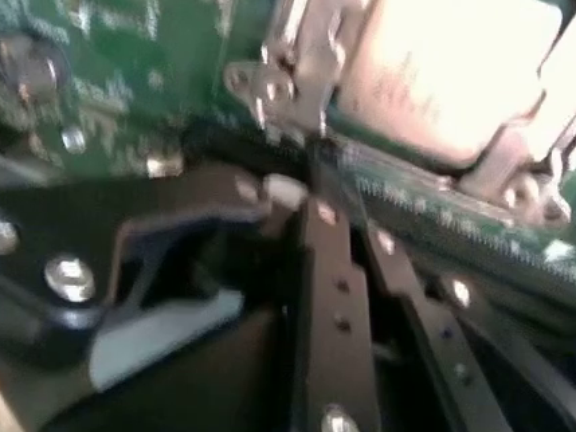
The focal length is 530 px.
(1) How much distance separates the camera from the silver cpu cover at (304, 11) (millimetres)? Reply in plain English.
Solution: Approximately 127 mm.
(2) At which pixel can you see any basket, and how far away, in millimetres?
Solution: The camera can't see the basket from here.
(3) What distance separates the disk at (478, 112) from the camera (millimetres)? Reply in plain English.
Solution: I can't spot any disk.
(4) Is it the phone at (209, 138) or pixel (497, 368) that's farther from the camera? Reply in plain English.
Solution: I can't answer that: there isn't a phone in the photo.
